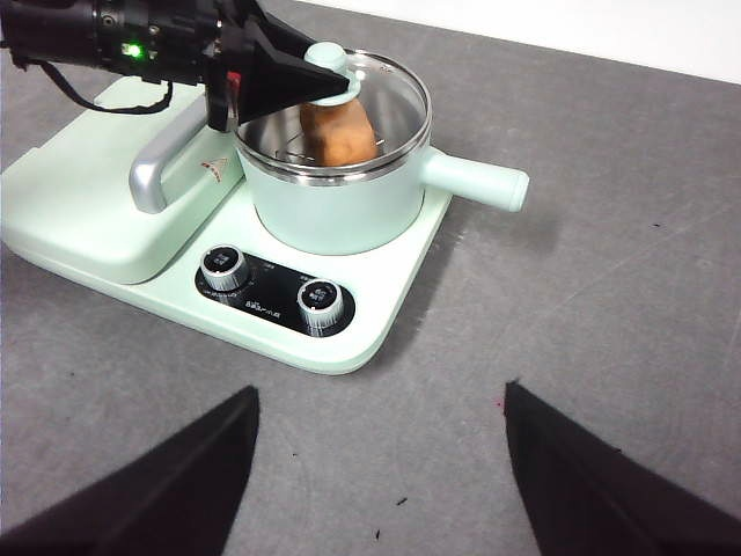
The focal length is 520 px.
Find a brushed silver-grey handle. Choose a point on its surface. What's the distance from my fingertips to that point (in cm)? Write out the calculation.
Where the fingertips would meet: at (383, 401), depth ≈ 12.3 cm
Brushed silver-grey handle: at (145, 176), depth ≈ 39.6 cm
Ahead = object depth − fingertip depth = 39.6 − 12.3 = 27.3 cm
Right of the fingertips ≈ -17.8 cm
Down from the fingertips ≈ -10.5 cm
Distance = √(ahead² + right² + down²) = √(27.3² + (-17.8)² + (-10.5)²) = 34.2 cm
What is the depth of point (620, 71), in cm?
68.2
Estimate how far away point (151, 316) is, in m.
0.46
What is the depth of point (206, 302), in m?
0.40
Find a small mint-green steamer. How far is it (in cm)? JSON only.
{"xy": [338, 209], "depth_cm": 38.7}
